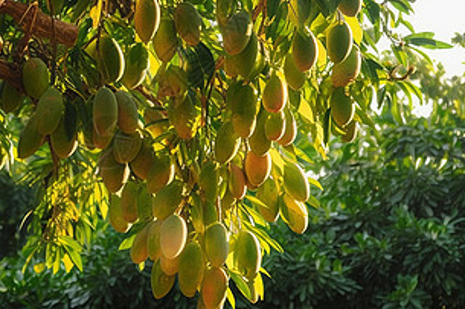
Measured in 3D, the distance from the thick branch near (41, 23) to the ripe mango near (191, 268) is 0.94 metres.
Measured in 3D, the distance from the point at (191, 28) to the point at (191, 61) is 0.09 metres.
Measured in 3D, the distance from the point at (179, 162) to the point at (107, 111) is 0.21 metres.
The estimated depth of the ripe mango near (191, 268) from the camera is 2.85 metres.
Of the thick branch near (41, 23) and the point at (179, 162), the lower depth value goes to the point at (179, 162).
